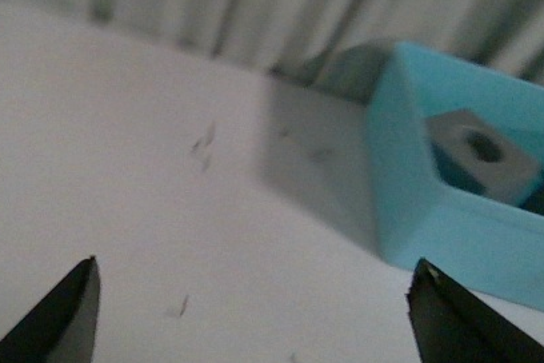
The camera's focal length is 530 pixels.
From the wrist camera view, how far is the blue box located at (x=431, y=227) from the fingertips? Report lengths in cm. Round it.
36
